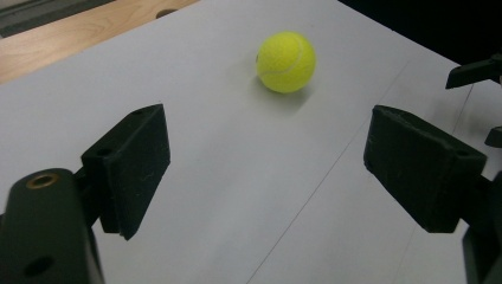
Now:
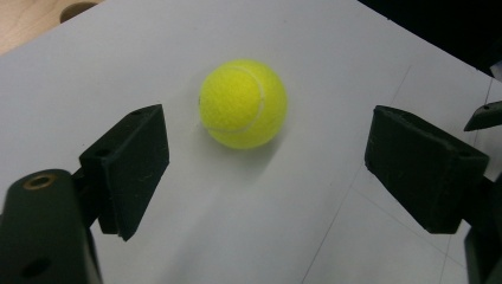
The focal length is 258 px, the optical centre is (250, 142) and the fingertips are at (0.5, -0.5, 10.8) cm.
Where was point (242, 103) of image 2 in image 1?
[288, 52]
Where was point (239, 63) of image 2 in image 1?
[285, 32]
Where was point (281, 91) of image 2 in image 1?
[312, 51]
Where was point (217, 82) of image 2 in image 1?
[271, 41]
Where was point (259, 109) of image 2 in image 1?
[299, 57]
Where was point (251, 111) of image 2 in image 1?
[293, 57]
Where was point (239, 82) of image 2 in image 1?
[286, 39]
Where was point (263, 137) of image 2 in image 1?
[299, 79]
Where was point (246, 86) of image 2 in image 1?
[291, 42]
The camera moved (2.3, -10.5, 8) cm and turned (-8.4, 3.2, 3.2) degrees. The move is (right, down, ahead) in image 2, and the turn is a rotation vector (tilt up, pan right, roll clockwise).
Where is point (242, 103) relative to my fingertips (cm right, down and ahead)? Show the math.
Same point in image 1: (288, 52)
Lens distortion: small
Without the rotation = (288, 52) rotated by (8.4, -3.2, -3.2) degrees = (269, 6)
Shift in y = 6 - 103 = -97 px
Pixels from centre = 6 - 142 = -136 px
Depth = (focal length * move down - pixels from centre * move ahead) / shift = (258 * (-10.5) - (-136) * 8) / (-97) = (-2709 - (-1088)) / (-97) = -1621 / (-97) = 16.7 cm
Right of the camera = (x - centre x) * depth / focal length = (242 - 250) * 16.7 / 258 = -0.5 cm
Down from the camera = (y - centre y) * depth / focal length = (103 - 142) * 16.7 / 258 = -2.5 cm
From the fingertips = (right, down, depth) - fingertips = (-0.5, -2.5, 16.7) - (0.5, -0.5, 10.8) = (-1.0, -2.0, 5.9) cm
Would closing now pinch that exact spot? no
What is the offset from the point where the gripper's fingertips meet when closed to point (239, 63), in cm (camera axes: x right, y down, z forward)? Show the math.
Same point in image 1: (285, 32)
Lens distortion: small
Without the rotation = (285, 32) rotated by (8.4, -3.2, -3.2) degrees = (265, -17)
Shift in y = -17 - 63 = -80 px
Pixels from centre = -17 - 142 = -159 px
Depth = (focal length * move down - pixels from centre * move ahead) / shift = (258 * (-10.5) - (-159) * 8) / (-80) = (-2709 - (-1272)) / (-80) = -1437 / (-80) = 18.0 cm
Right of the camera = (x - centre x) * depth / focal length = (239 - 250) * 18.0 / 258 = -0.8 cm
Down from the camera = (y - centre y) * depth / focal length = (63 - 142) * 18.0 / 258 = -5.5 cm
From the fingertips = (right, down, depth) - fingertips = (-0.8, -5.5, 18.0) - (0.5, -0.5, 10.8) = (-1.3, -5.0, 7.2) cm
Would closing now pinch that exact spot? no
